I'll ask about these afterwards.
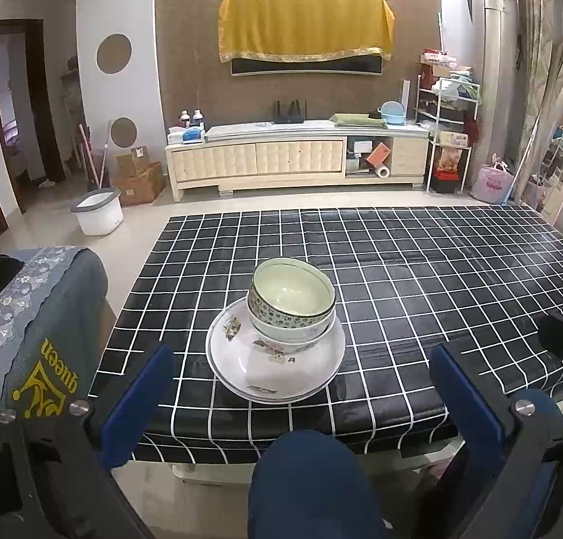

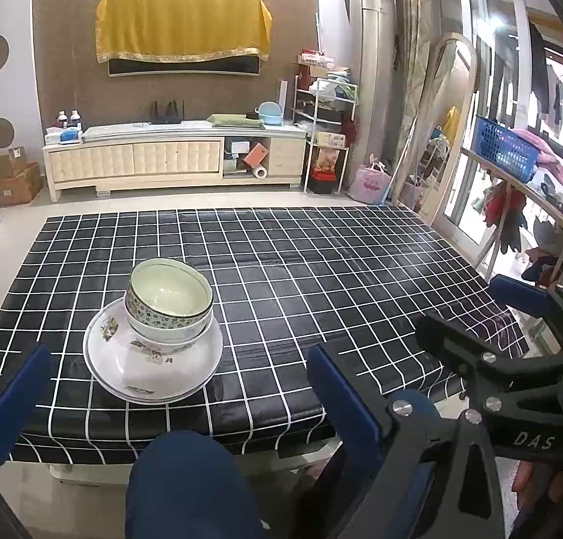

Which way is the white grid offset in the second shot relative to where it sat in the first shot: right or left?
left

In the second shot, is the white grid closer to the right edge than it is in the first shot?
no

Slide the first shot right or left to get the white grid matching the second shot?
left

